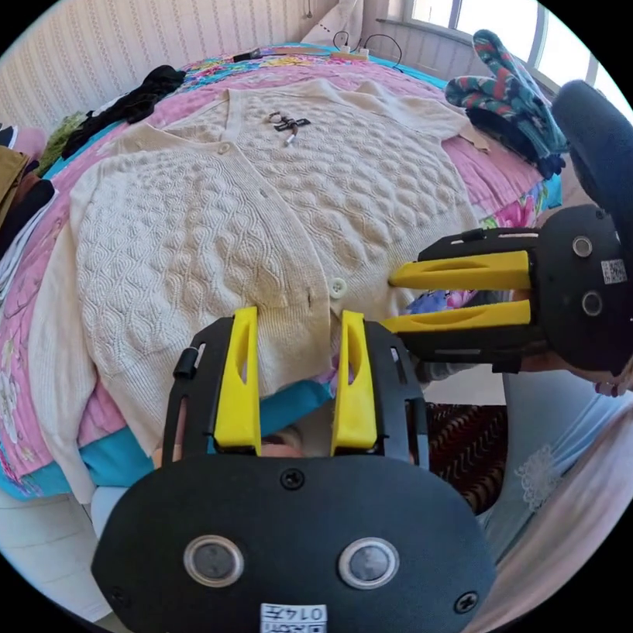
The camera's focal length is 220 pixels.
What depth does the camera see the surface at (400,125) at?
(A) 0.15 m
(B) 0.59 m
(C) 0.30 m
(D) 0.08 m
C
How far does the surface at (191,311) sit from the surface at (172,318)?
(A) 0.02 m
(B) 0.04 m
A
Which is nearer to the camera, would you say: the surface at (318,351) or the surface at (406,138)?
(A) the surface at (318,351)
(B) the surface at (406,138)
A
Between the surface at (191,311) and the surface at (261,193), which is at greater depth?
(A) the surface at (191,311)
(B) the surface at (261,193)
B
